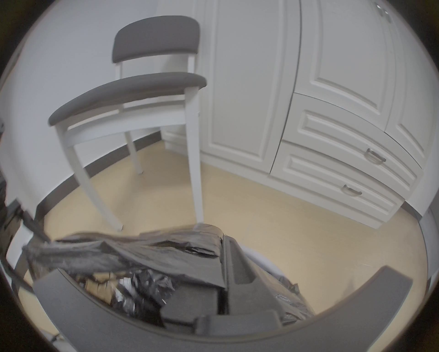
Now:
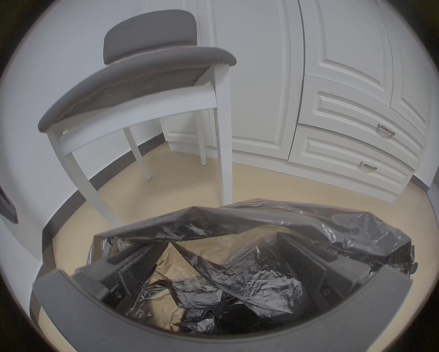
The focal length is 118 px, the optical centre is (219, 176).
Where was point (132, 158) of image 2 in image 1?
[127, 152]
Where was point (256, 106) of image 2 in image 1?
[244, 119]
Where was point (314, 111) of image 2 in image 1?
[299, 129]
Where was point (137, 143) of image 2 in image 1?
[134, 138]
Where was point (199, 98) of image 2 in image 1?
[171, 116]
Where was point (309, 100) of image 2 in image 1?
[295, 118]
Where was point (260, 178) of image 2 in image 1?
[241, 187]
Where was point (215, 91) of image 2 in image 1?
[185, 110]
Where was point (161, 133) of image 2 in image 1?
[158, 131]
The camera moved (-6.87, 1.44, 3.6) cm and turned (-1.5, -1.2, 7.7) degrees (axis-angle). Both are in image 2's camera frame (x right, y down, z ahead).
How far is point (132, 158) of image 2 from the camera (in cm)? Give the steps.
Same point in image 1: (127, 152)
Lens distortion: too large to triangulate
Depth by eye ≈ 78.0 cm
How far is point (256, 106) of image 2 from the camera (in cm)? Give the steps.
Same point in image 1: (244, 119)
Lens distortion: too large to triangulate
Depth by eye ≈ 43.0 cm
